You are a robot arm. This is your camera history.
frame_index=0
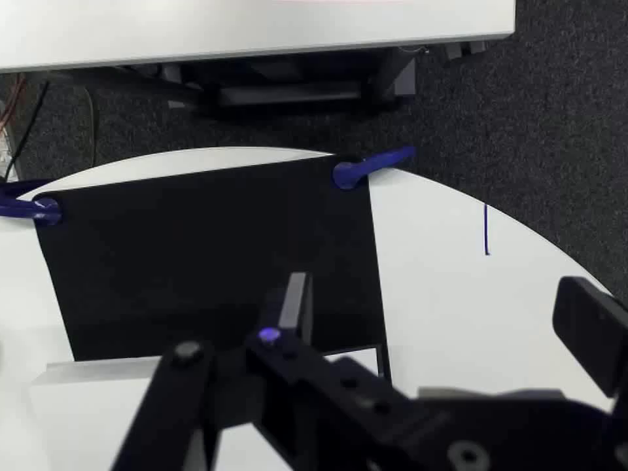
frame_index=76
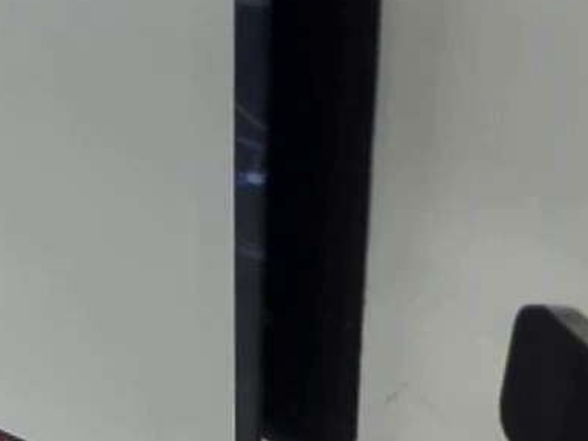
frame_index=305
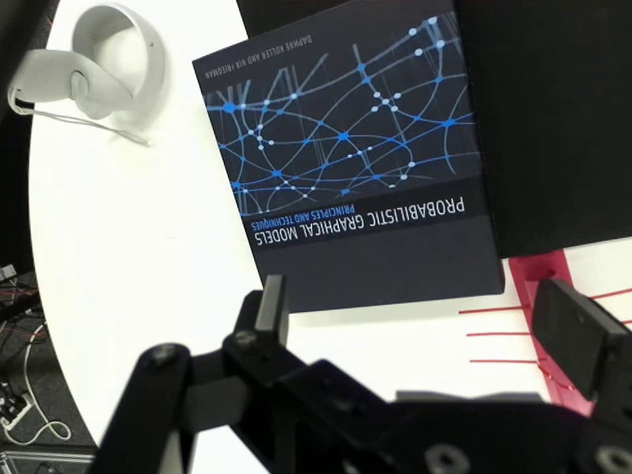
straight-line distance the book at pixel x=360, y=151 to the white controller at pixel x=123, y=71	27 cm
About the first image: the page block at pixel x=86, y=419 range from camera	52 cm
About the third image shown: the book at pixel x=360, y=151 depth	35 cm
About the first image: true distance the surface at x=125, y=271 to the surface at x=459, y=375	41 cm
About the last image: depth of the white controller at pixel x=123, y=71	46 cm
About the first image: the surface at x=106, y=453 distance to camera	53 cm
